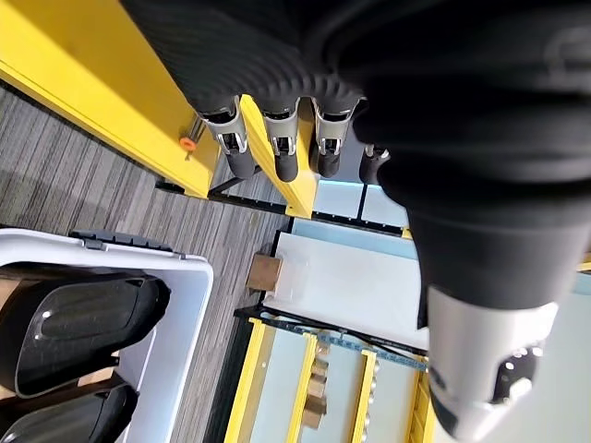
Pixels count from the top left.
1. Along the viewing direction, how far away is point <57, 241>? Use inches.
It's roughly 9.6 inches from the lens.
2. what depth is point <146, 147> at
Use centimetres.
Somewhere near 55.9 centimetres.
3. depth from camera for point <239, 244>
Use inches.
I'd estimate 56.3 inches.
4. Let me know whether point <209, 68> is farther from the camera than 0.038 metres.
Yes
